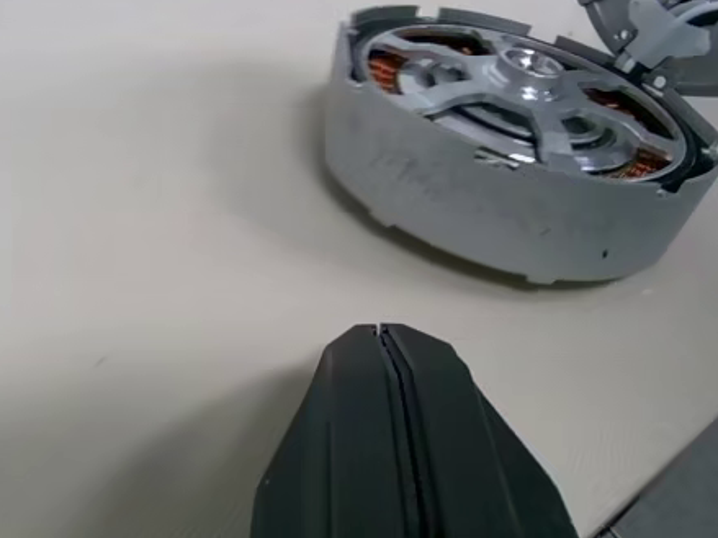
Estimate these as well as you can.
How far into the scene is the silver spoked rotor at <522, 80>, counting from the camera (mm)?
157 mm
I'd like the distance from the camera to the surface at <625, 169>. Measure in mm.
143 mm
How far off is the surface at <524, 321> from whoever took this picture (mm)?
133 mm
does the surface at <229, 211> exceed 100 mm in distance from the camera
Yes or no?
yes
Which sits further from the lens, the surface at <699, 15> or the surface at <146, 530>?
the surface at <699, 15>
